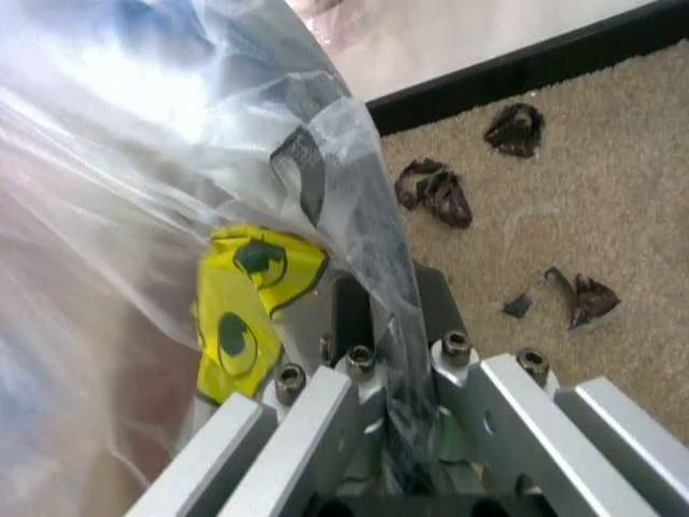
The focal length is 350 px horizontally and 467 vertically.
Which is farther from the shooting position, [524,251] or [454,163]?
[454,163]

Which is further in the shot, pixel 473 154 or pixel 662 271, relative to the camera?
pixel 473 154

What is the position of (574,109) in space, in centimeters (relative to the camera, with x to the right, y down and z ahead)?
(27.9, -13.8, 41.4)

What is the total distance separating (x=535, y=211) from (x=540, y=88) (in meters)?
0.132

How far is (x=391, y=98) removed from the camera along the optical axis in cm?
47.3

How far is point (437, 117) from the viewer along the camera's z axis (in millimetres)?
484

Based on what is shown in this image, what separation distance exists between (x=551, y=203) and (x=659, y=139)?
0.375 feet

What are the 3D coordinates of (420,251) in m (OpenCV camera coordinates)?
(0.098, -0.010, 0.433)

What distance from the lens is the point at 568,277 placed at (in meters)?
0.359

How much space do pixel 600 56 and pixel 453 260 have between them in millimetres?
244

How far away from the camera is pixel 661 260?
1.091ft

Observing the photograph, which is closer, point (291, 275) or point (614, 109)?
point (291, 275)

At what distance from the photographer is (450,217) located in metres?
0.432

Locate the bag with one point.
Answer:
[162, 193]

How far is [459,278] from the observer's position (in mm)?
401

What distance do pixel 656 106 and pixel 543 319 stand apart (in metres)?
0.222

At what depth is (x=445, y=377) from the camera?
3.46 inches

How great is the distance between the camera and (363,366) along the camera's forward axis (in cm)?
9.0
